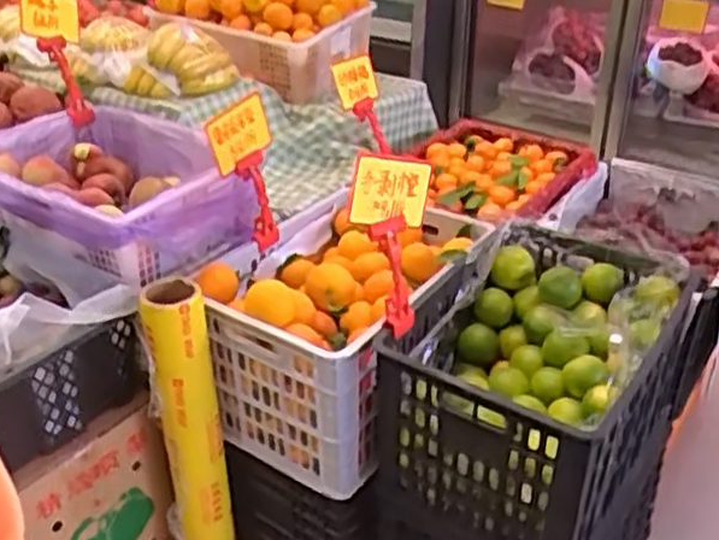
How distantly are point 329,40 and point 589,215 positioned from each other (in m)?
0.635

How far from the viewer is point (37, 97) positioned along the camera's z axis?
155.8cm

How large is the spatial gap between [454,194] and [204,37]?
0.576m

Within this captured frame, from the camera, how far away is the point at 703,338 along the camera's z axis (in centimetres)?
144.2

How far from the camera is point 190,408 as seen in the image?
4.466 ft

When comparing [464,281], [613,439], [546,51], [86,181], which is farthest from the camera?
[546,51]

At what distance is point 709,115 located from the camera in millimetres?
1886

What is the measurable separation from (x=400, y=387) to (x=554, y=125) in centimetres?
122.7

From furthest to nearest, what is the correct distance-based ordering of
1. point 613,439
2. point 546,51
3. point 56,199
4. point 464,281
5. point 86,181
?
point 546,51 > point 86,181 > point 464,281 > point 56,199 > point 613,439

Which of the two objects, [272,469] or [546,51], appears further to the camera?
[546,51]

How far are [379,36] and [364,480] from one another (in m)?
1.127

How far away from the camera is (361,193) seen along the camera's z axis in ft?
3.886

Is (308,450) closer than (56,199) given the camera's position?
No

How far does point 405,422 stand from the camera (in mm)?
1314

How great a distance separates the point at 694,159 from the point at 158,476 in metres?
1.489

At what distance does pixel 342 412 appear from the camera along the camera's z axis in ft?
4.345

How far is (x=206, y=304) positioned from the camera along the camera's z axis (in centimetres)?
133.5

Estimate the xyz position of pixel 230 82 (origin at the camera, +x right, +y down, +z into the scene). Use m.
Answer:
(-0.256, -0.372, 1.634)

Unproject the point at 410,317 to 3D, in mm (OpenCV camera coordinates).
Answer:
(79, 74, 1291)

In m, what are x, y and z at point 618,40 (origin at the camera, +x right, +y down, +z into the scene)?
(0.575, -0.510, 1.857)

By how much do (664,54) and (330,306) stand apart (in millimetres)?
956

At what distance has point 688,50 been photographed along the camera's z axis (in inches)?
68.33

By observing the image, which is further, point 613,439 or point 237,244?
point 237,244
